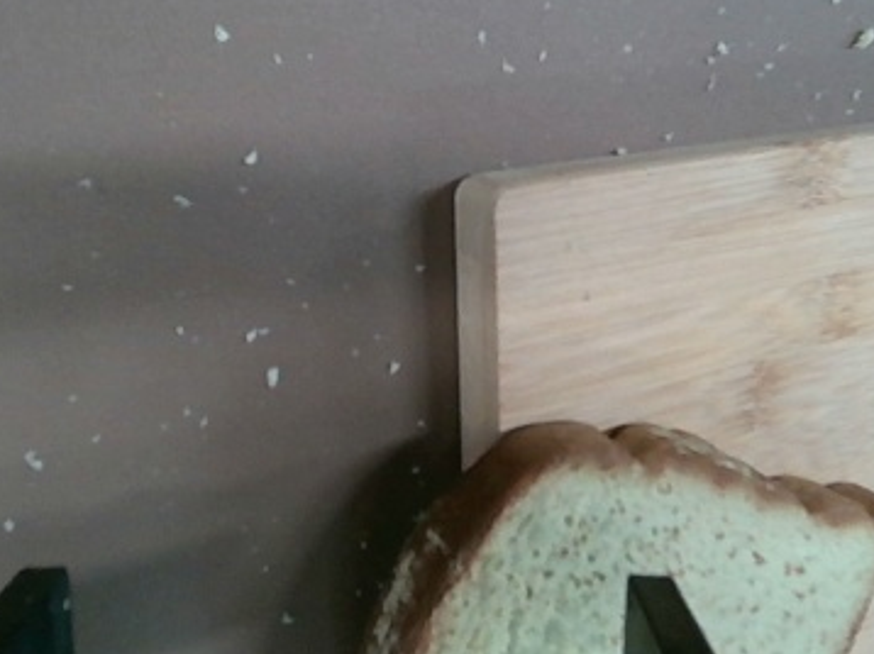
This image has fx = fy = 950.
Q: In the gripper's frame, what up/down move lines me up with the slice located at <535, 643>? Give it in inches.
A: The gripper should go 1.0 inches down.
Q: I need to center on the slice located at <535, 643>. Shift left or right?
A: I'm going with right.
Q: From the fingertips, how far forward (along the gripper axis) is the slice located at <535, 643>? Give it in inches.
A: Approx. 1.1 inches.
